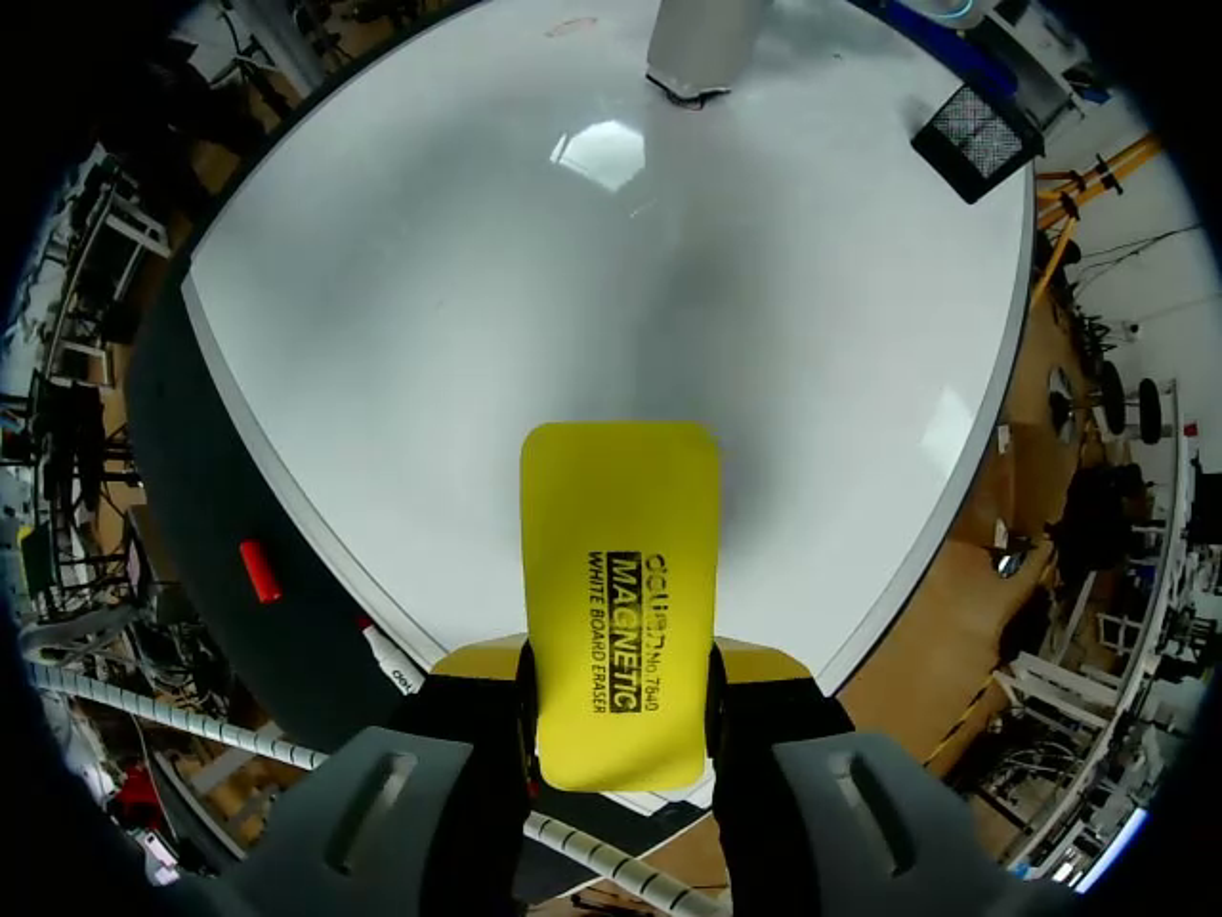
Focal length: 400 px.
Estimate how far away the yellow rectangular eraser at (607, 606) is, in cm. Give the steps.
Real size: about 4.3 cm
Edges: (527, 606), (713, 606)
Apparent size = 713 - 527 = 186 px
Distance from the camera = focal length * real size / apparent size = 400 * 4.3 / 186 = 9.2 cm
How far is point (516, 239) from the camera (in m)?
0.169
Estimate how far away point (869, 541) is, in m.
0.167
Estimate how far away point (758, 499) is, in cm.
16.6
